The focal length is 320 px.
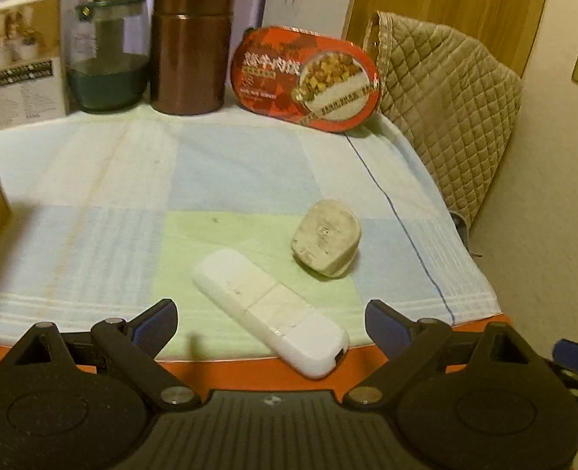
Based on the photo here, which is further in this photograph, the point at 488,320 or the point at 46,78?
the point at 46,78

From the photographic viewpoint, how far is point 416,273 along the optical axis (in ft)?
0.85

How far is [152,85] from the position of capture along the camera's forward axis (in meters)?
0.38

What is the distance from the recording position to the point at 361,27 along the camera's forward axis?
17.63 inches

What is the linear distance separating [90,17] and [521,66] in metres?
0.87

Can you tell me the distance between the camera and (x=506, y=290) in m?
0.69

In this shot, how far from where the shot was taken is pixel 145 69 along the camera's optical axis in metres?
0.37

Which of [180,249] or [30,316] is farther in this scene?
[180,249]

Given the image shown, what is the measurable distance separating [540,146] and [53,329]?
85.5 cm

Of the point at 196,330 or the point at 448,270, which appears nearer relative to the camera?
the point at 196,330

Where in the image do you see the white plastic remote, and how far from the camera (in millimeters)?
(272, 316), 188 millimeters

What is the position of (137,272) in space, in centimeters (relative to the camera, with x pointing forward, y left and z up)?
(20.6, 10.5, -2.7)

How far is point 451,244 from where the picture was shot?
11.65 inches

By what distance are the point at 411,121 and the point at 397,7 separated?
0.689 feet

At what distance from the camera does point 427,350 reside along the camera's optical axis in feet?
0.26

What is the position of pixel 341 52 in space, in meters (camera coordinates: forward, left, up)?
(0.368, -0.072, 0.237)

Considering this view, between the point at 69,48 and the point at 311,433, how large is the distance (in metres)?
0.46

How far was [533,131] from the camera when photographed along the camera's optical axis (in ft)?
1.88

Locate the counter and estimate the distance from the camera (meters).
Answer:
[109,176], 0.274 meters
